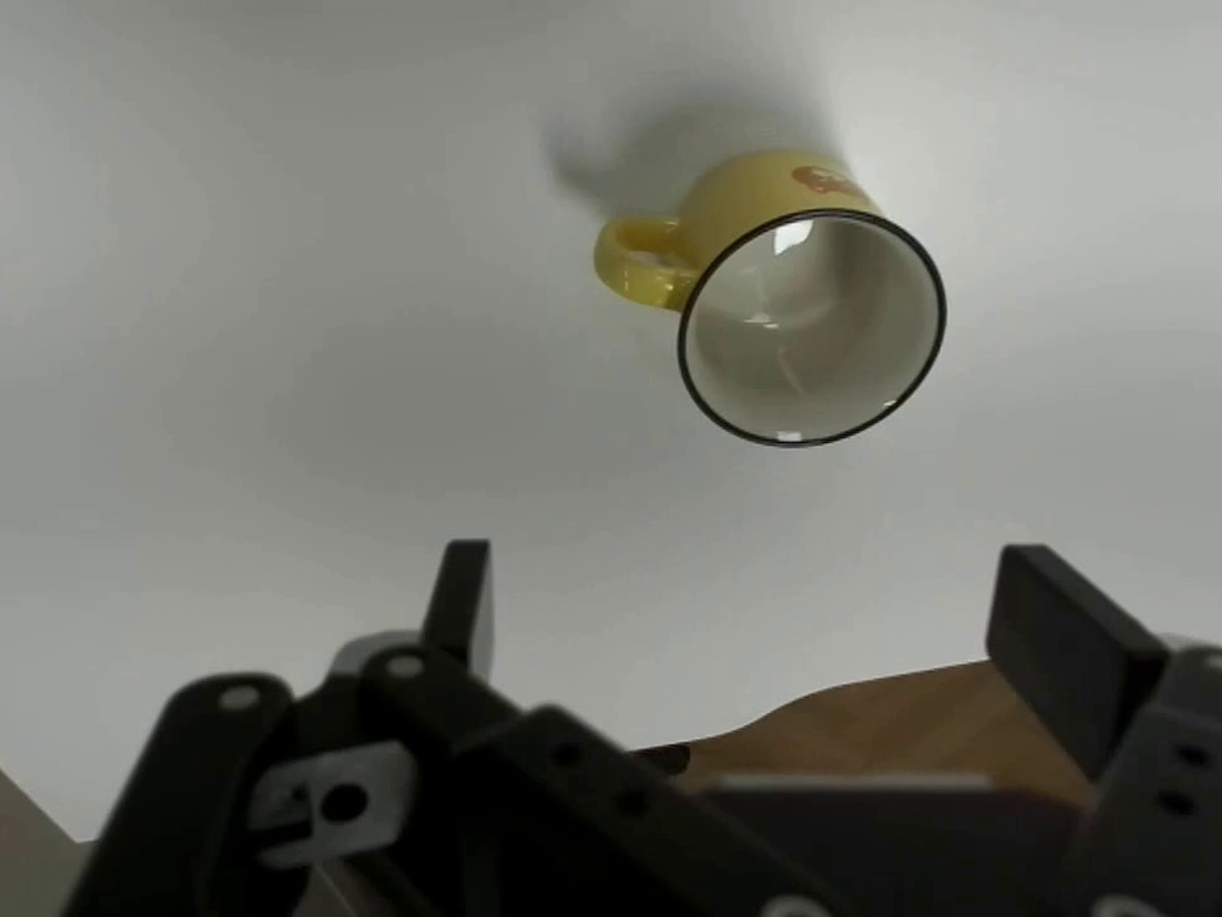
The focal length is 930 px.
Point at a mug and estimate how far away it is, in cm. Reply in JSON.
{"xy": [797, 278], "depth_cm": 40.6}
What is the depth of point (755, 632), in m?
0.558
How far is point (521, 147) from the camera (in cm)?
37.6
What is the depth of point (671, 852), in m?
0.077
